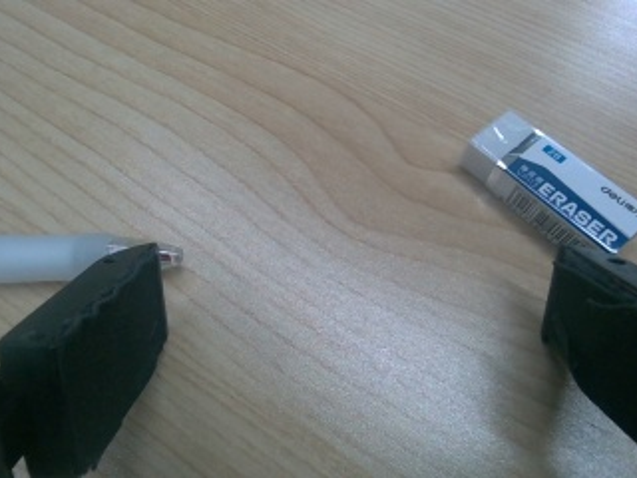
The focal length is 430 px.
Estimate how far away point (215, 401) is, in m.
0.094
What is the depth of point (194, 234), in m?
0.113
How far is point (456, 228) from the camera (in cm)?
11.3
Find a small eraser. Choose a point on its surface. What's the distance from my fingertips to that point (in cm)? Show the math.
Where the fingertips would meet: at (349, 263), depth ≈ 11.2 cm
Small eraser: at (584, 214), depth ≈ 10.3 cm
Forward = object depth - fingertip depth = 10.3 - 11.2 = -0.9 cm
Right of the fingertips ≈ 5.6 cm
Down from the fingertips ≈ -1.2 cm
Straight-line distance = √(forward² + right² + down²) = √((-0.9)² + 5.6² + (-1.2)²) = 5.8 cm
